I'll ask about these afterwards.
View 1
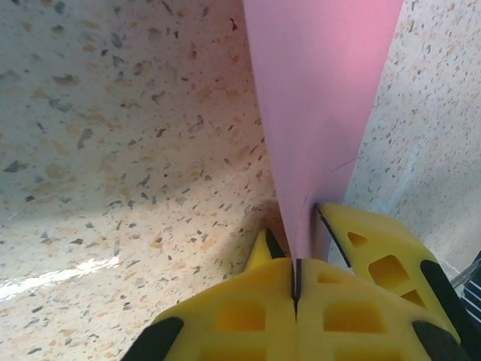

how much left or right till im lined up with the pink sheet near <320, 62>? The left-right offset of the pink sheet near <320, 62> with respect to the end effector is 0.7 centimeters to the right.
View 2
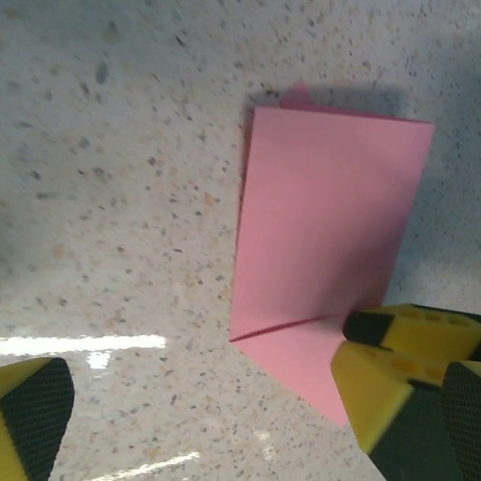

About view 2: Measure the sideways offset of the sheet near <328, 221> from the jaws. The TCP must translate sideways to align with the sheet near <328, 221>, by 3.3 centimeters to the right.
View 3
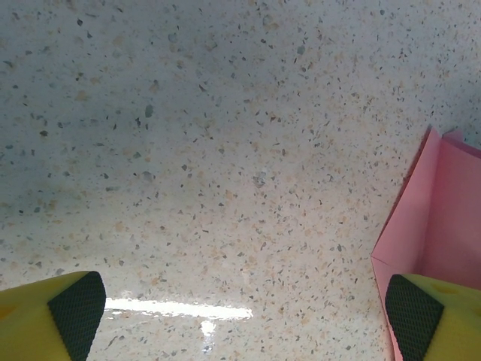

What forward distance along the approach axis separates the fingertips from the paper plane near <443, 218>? Depth-wise, along the approach, the paper plane near <443, 218> lies in front of the fingers by 10.3 centimeters.
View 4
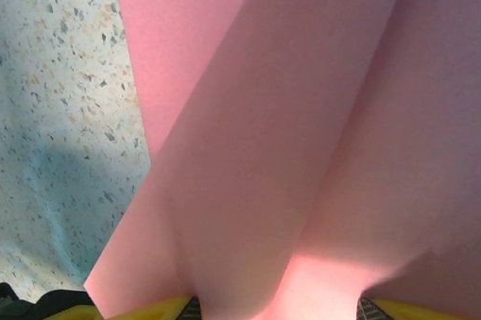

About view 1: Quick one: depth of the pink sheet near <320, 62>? The pink sheet near <320, 62> sits 11.4 centimeters from the camera.
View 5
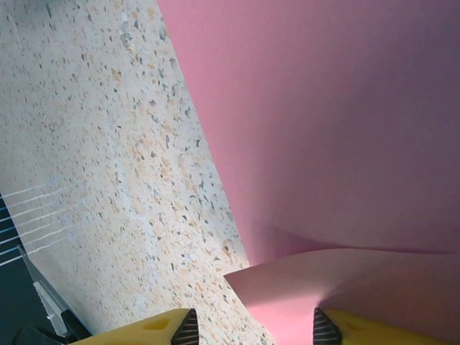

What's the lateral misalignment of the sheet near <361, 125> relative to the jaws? The sideways correction needed to align the end effector with the sheet near <361, 125> is 2.0 centimeters to the right.
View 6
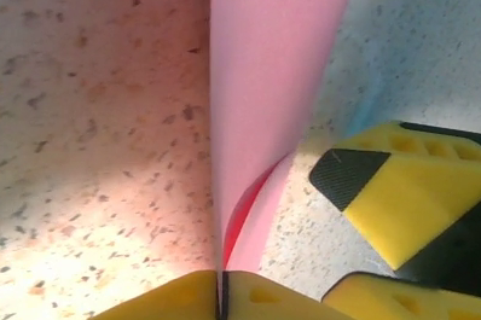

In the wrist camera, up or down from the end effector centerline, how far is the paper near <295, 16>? According to the wrist camera, the paper near <295, 16> sits relative to the claw's center line at 4.2 centimeters up.
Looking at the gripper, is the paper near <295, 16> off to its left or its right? From the hand's current position, the paper near <295, 16> is to the right.
